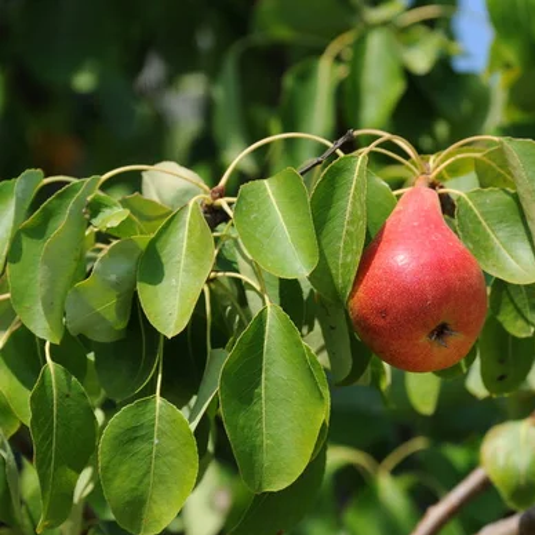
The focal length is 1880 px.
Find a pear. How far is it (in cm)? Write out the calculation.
Position in the image: (418, 288)
Edges: (417, 182), (421, 371)
Size in pixels = √((421 - 417)² + (371 - 182)²) = 189 px
Real size ≈ 8.0 cm
Distance from the camera = focal length × real size / size in pixels = 1880 × 8.0 / 189 = 79.6 cm
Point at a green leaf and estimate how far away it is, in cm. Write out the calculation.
Position in the image: (270, 401)
Edges: (268, 306), (273, 490)
Size in pixels = √((273 - 268)² + (490 - 306)²) = 184 px
Real size ≈ 7.6 cm
Distance from the camera = focal length × real size / size in pixels = 1880 × 7.6 / 184 = 77.7 cm
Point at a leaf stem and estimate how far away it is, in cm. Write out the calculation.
Position in the image: (150, 170)
Edges: (104, 174), (206, 184)
Size in pixels = √((206 - 104)² + (184 - 174)²) = 102 px
Real size ≈ 4.6 cm
Distance from the camera = focal length × real size / size in pixels = 1880 × 4.6 / 102 = 84.8 cm
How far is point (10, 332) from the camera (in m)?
0.856
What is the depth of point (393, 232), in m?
0.812
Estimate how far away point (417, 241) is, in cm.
79.9
